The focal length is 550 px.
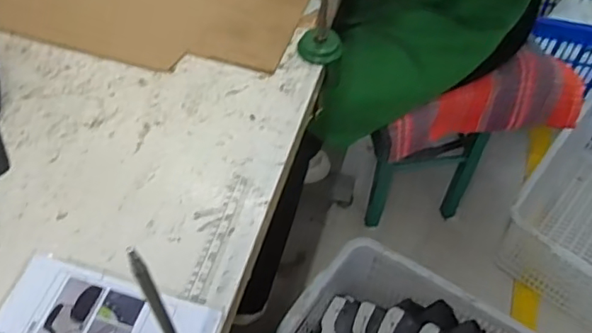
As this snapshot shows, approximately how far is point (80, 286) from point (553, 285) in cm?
111.2

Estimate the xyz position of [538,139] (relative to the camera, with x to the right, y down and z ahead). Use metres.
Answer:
(0.676, -0.071, 1.523)

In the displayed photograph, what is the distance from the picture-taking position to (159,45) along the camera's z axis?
75.0 centimetres

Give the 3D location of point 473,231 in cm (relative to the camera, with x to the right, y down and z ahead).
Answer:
(44.7, 16.5, 136.4)

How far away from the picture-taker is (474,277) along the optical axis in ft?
4.48

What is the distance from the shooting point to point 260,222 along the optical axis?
23.58 inches

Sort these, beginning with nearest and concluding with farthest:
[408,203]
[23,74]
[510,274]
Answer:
1. [23,74]
2. [510,274]
3. [408,203]

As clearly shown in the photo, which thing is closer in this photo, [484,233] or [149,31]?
[149,31]

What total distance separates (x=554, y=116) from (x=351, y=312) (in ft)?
1.83

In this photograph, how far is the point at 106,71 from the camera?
0.73 metres

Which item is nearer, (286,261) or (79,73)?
(79,73)

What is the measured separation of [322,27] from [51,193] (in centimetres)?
39.1

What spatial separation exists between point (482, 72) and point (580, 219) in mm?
622

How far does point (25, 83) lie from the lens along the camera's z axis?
2.319 feet

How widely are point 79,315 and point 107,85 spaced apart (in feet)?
1.01

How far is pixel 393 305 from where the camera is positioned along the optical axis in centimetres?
114.3

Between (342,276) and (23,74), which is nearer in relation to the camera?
(23,74)

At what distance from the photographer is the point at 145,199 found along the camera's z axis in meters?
0.61

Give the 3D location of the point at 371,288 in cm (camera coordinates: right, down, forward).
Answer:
(16.4, 26.7, 117.3)

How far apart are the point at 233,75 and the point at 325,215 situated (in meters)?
0.74

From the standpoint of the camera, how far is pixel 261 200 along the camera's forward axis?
0.61m

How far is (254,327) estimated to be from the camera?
116.3 cm

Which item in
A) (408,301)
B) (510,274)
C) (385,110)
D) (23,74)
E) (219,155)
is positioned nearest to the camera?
(219,155)
